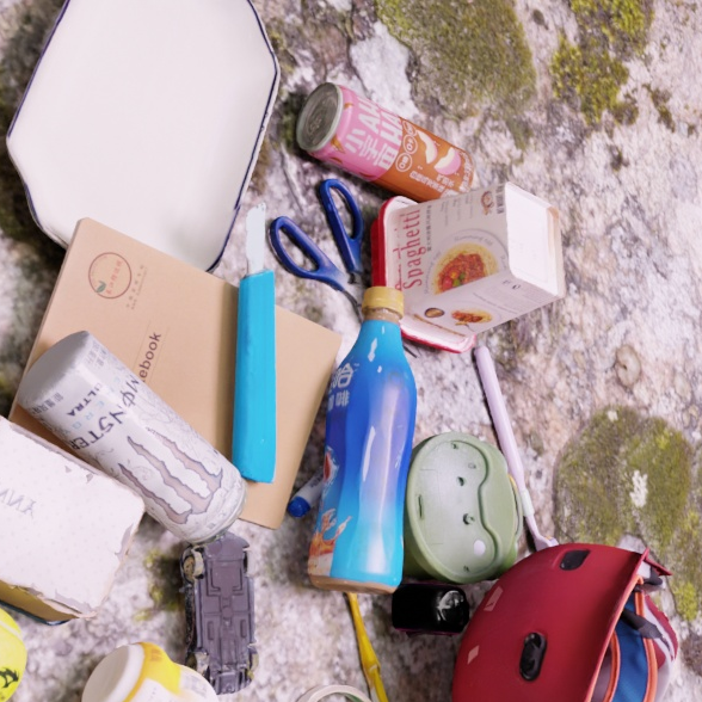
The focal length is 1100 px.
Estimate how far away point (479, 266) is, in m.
0.80
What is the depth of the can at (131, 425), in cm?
66.4
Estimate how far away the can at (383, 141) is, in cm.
87.4
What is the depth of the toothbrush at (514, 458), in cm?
94.1
